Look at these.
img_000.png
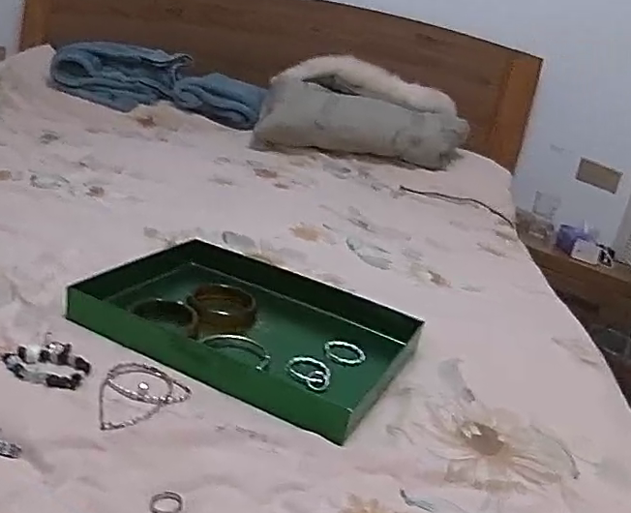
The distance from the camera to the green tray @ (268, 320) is 632 millimeters.
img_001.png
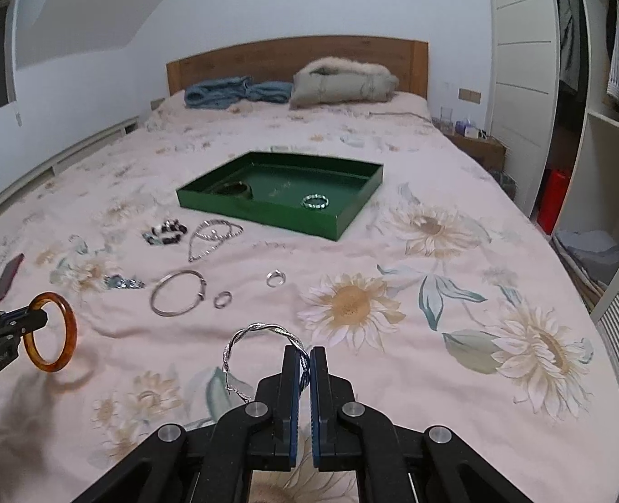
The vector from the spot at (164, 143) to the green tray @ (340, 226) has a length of 993 millimeters.
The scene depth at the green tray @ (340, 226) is 343 millimeters.
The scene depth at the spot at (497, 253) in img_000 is 1158 millimeters.
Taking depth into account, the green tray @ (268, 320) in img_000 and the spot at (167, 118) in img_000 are 1219 millimeters apart.
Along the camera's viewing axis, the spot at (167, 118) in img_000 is 1688 millimeters out.
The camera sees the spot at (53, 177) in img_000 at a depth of 1012 millimeters.
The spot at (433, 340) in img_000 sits 660 millimeters from the camera.
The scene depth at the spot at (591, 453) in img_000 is 505 millimeters.
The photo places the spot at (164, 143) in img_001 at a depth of 987 millimeters.
